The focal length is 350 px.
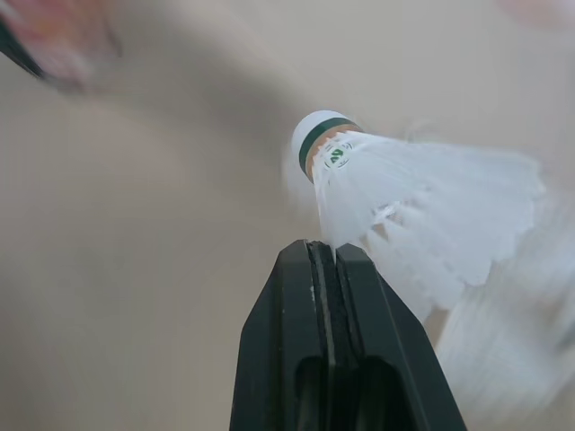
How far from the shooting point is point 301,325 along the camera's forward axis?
6.1 cm

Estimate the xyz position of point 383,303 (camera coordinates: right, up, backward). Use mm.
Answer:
(17, -16, -65)

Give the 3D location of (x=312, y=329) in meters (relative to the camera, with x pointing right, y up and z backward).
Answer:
(0.004, -0.019, -0.060)

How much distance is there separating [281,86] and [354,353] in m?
0.248

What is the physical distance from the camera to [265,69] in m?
0.283

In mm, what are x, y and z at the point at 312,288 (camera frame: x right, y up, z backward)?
(4, -14, -69)

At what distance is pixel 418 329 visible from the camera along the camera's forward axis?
0.064m

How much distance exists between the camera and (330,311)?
0.066 m

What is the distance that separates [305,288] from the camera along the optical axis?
6.8 centimetres

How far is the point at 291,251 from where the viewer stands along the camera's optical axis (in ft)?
0.267

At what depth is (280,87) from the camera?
0.895ft

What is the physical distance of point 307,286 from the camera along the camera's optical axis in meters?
0.069

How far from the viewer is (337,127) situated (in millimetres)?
135
